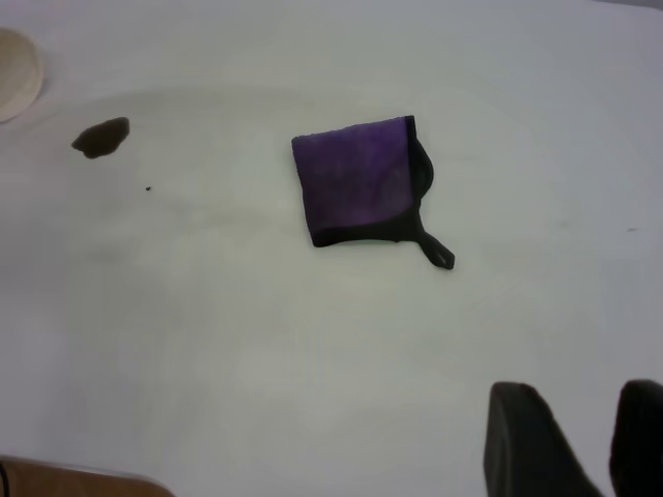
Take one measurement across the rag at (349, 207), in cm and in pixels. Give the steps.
True span: about 11.2 cm
Opposite edges: (304, 216), (425, 193)
Span in pixels = sqrt((425 - 304)^2 + (216 - 193)^2) = 123 px
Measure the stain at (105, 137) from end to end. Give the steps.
True span: about 5.2 cm
Opposite edges: (76, 149), (129, 129)
Span in pixels = sqrt((129 - 76)^2 + (149 - 129)^2) = 57 px
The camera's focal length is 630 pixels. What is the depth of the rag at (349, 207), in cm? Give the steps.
Distance from the camera = focal length * true span / span in pixels = 630 * 11.2 / 123 = 57.4 cm
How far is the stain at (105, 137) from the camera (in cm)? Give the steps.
Distance from the camera = focal length * true span / span in pixels = 630 * 5.2 / 57 = 57.5 cm
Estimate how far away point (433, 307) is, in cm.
51.9
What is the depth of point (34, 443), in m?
0.461
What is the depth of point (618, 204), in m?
0.572
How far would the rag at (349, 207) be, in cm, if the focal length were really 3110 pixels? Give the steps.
Distance from the camera = focal length * true span / span in pixels = 3110 * 11.2 / 123 = 283.2 cm
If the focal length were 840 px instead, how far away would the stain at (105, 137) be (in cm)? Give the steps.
Distance from the camera = focal length * true span / span in pixels = 840 * 5.2 / 57 = 76.6 cm
